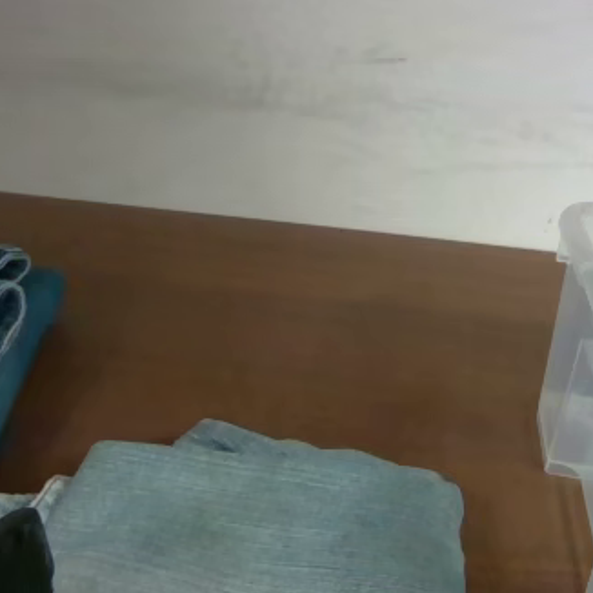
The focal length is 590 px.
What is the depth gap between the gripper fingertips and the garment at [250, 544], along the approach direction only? roughly 0.106m
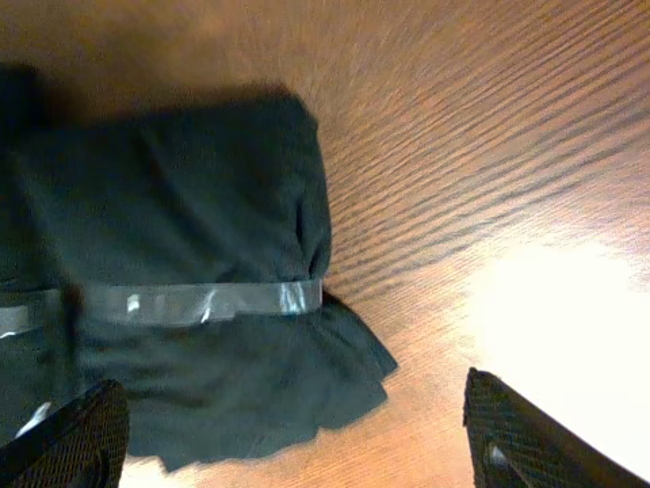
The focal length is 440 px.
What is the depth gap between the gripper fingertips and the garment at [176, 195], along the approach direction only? roughly 0.086m
